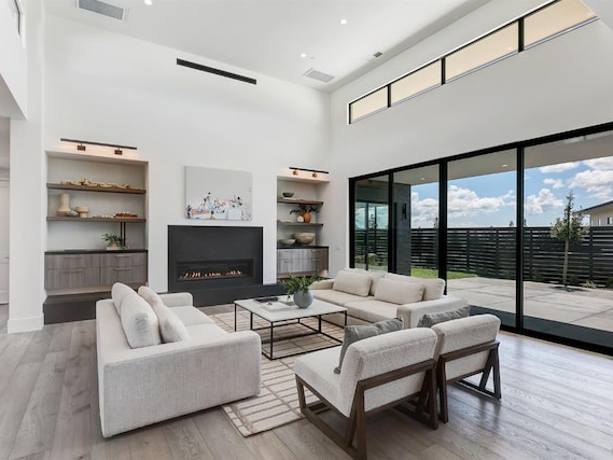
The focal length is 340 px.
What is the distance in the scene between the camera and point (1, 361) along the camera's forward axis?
3.54 meters

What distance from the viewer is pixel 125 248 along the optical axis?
5.93 meters

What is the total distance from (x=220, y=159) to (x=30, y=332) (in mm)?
4075

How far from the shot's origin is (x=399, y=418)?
249cm

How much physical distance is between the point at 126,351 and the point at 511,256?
4.80 metres

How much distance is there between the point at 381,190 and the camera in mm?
6972

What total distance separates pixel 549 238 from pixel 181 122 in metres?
6.24

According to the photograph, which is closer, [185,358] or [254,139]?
[185,358]

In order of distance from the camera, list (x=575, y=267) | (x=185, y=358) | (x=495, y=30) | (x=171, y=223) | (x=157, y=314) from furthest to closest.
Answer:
(x=171, y=223) → (x=495, y=30) → (x=575, y=267) → (x=157, y=314) → (x=185, y=358)

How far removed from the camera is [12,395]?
279cm

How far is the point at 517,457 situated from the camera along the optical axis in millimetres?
2063

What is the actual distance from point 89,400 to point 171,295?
5.67 ft

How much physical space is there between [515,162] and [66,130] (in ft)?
22.5

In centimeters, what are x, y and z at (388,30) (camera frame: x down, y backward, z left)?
(-330, -558, -135)

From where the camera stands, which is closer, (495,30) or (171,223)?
(495,30)

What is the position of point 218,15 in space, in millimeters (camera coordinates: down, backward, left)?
(-3294, -5172, 1357)

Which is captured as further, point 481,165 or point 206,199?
point 206,199

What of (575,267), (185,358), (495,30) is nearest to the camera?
(185,358)

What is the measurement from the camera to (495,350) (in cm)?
275

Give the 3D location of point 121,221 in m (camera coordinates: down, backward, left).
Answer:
(-0.15, -5.89, 3.25)

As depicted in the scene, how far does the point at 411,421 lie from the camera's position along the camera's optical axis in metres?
2.45

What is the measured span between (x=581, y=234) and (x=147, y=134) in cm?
674

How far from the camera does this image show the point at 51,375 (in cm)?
320
